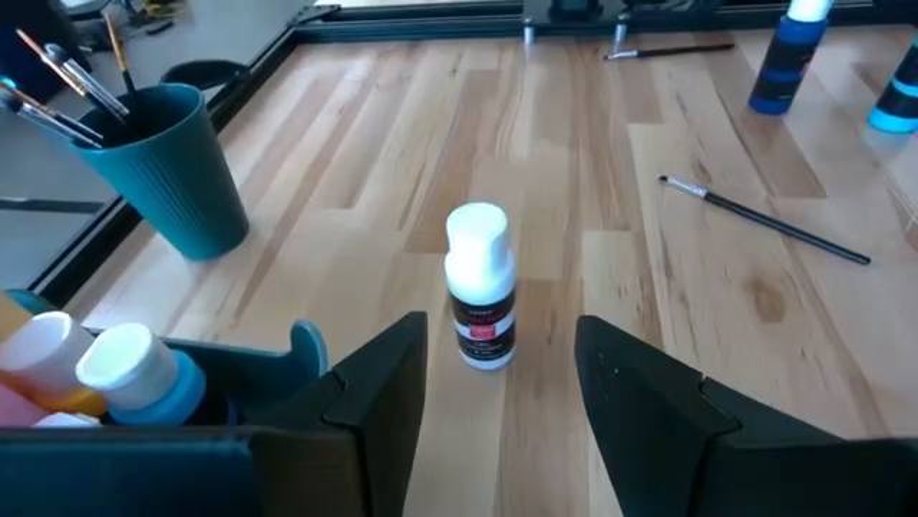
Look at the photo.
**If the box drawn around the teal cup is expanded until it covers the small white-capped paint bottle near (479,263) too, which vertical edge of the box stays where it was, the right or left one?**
left

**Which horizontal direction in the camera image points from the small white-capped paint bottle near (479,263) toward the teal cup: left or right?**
left

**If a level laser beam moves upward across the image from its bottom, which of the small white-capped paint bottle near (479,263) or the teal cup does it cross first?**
the small white-capped paint bottle

